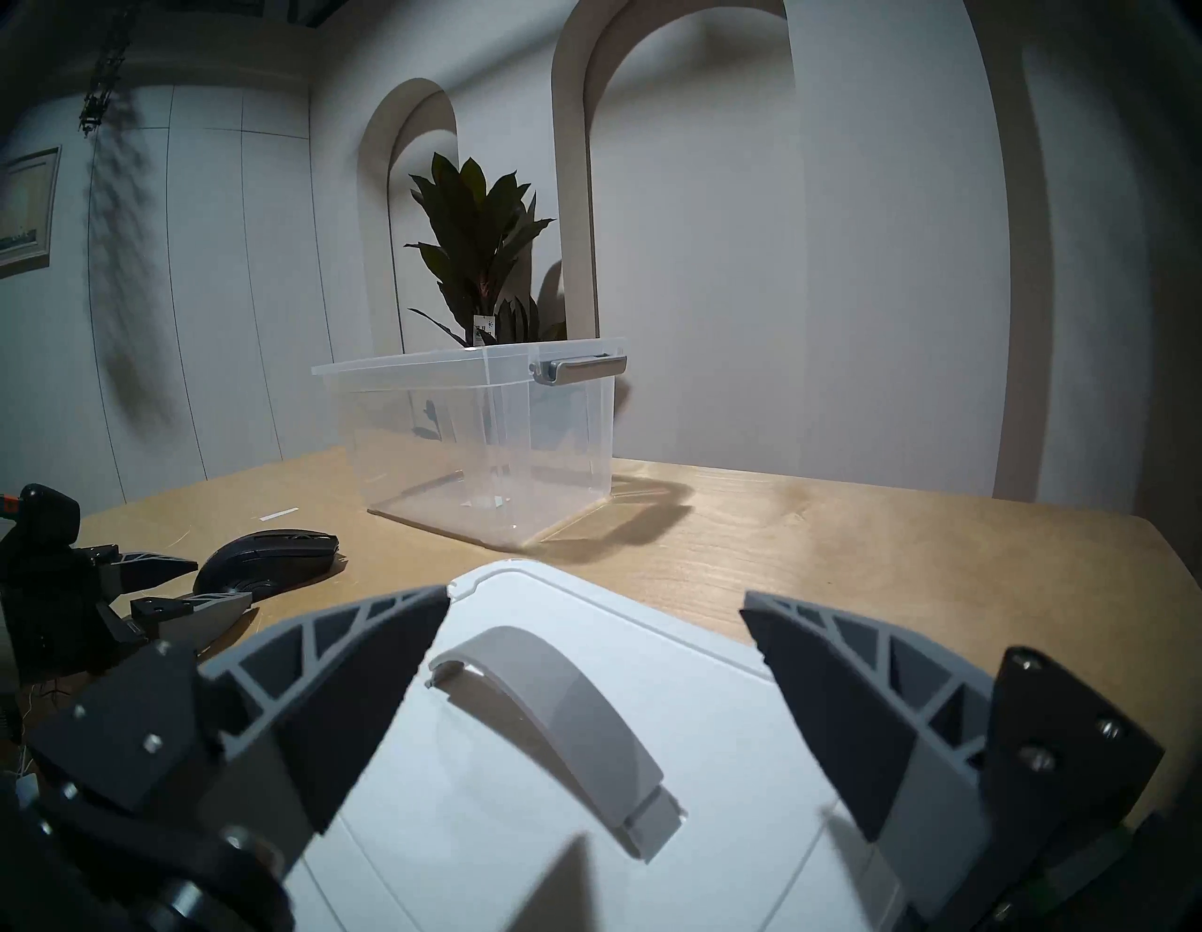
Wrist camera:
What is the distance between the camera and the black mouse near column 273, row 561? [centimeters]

about 32.1 centimeters

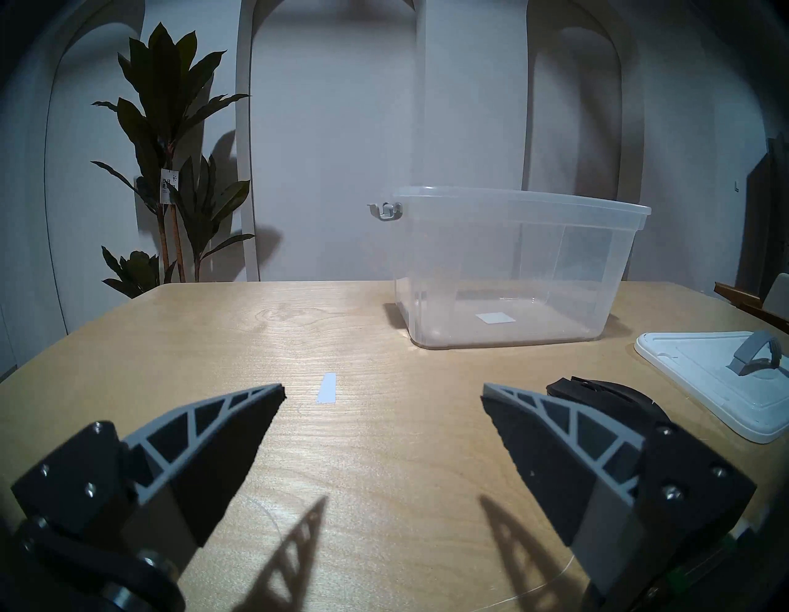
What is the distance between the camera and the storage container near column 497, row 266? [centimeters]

about 28.8 centimeters

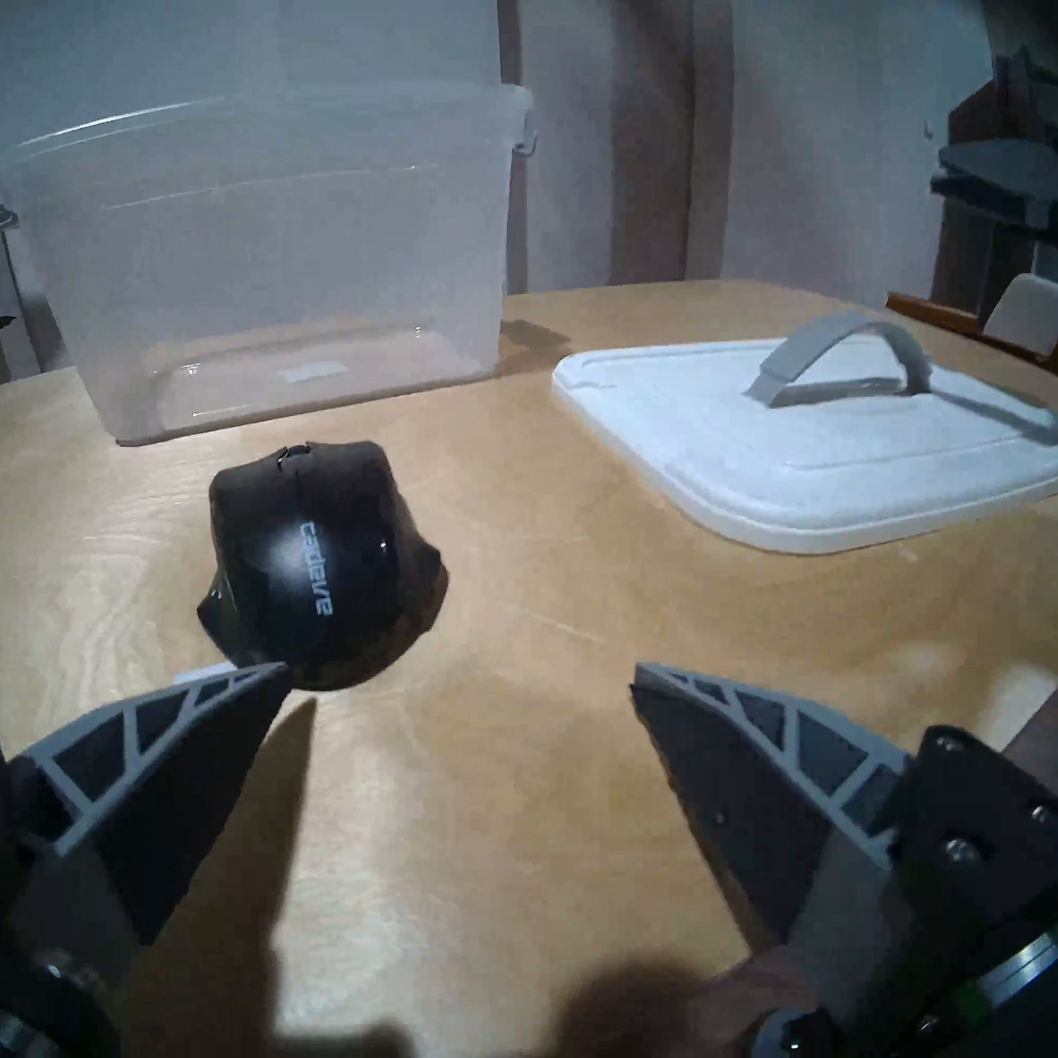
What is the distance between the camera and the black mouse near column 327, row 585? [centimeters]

about 12.7 centimeters

